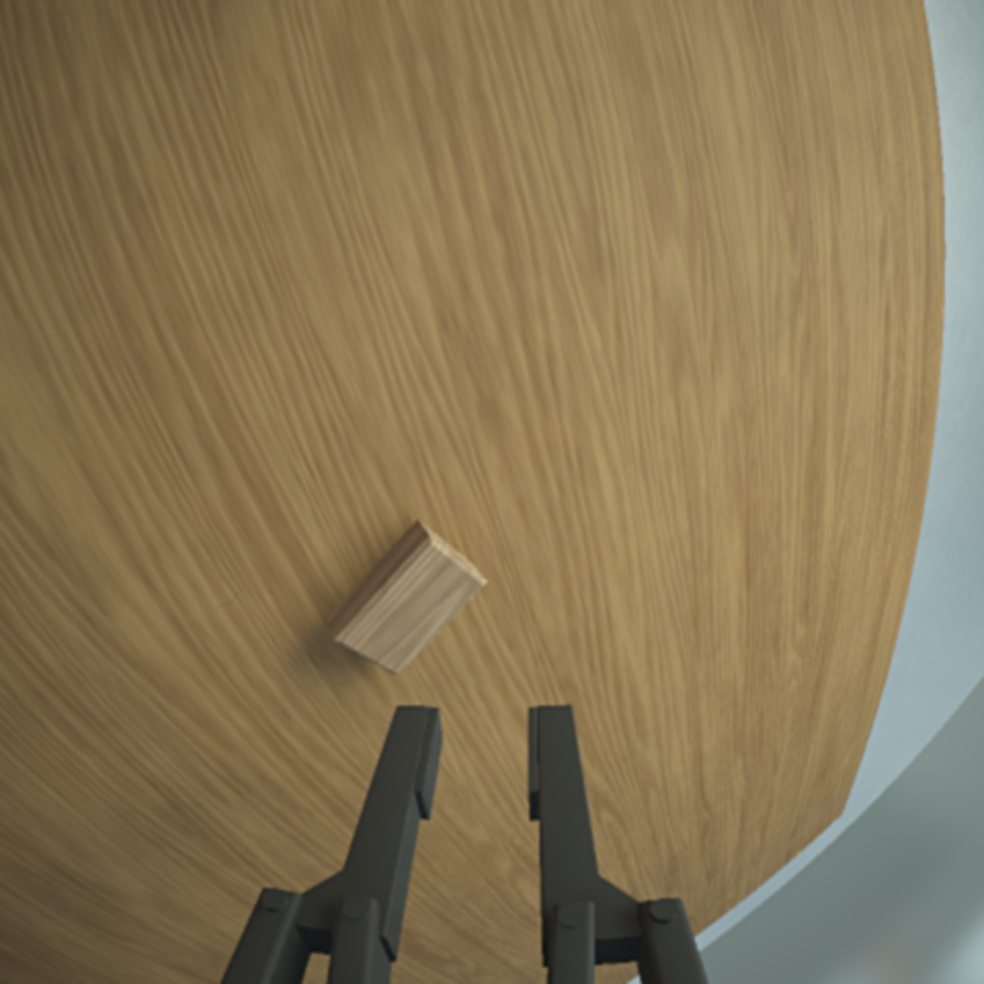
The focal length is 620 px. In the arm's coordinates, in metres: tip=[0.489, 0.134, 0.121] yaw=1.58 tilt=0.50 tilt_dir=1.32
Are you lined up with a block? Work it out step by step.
Block: pixel (404, 599)
Going straight down, the gripper lands at: (417, 616)
Error right in the image: about -0.003 m
Error up in the image: about 0.007 m
Image right, in the arm's axes = (cos(yaw), sin(yaw)) = (cos(1.58), sin(1.58)) = (-0.009, 1.000)
Image up, in the arm's axes = (-sin(yaw), cos(yaw)) = (-1.000, -0.009)
Move = error right * image right + error up * image up = -0.003 * (-0.009, 1.000) + 0.007 * (-1.000, -0.009) = (-0.007, -0.003) m
Goal = tip + move = (0.489, 0.134) + (-0.007, -0.003) = (0.482, 0.131) m
Distance to move = sqrt((-0.007)^2 + (-0.003)^2) = 0.008 m
Lined up (within 0.02 m)? 0.008 < 0.02, so yes
